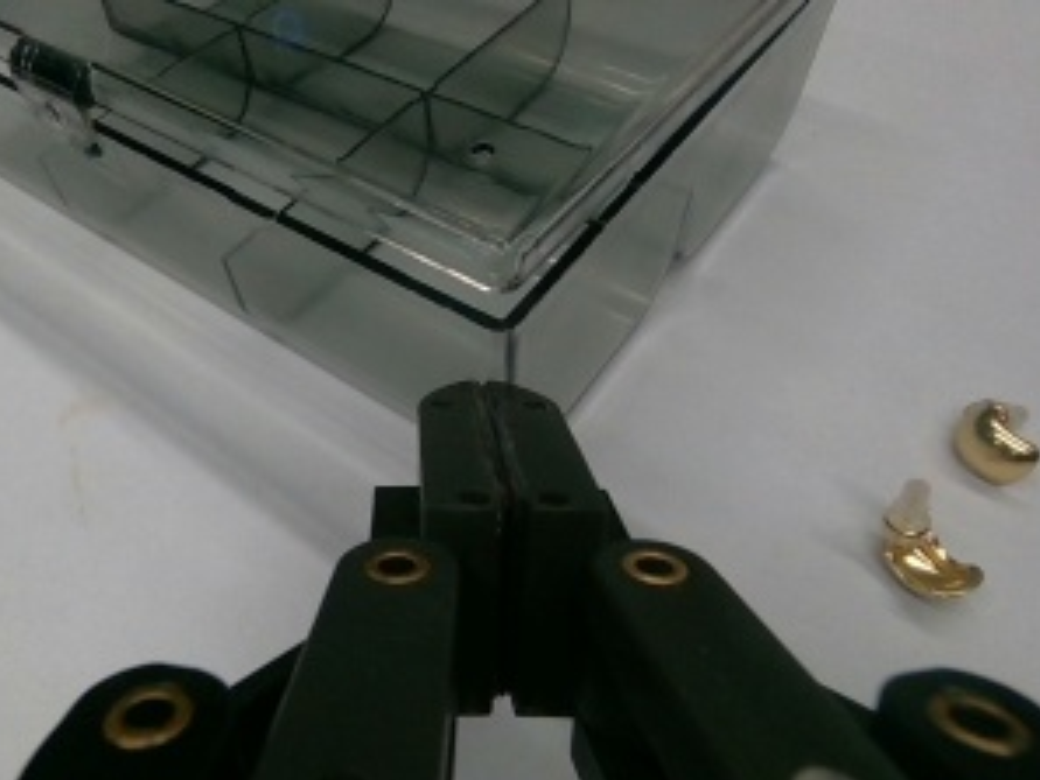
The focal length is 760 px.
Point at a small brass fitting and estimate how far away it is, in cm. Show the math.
Position in the image: (999, 456)
Edges: (981, 404), (1008, 480)
Size in pixels = √((1008 - 981)² + (480 - 404)²) = 81 px
Actual size ≈ 1.3 cm
Distance = focal length · actual size / size in pixels = 760 · 1.3 / 81 = 12.2 cm
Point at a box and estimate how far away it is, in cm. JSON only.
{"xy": [428, 176], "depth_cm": 17.6}
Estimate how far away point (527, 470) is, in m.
0.078
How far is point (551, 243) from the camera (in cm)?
10.4
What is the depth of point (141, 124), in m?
0.125
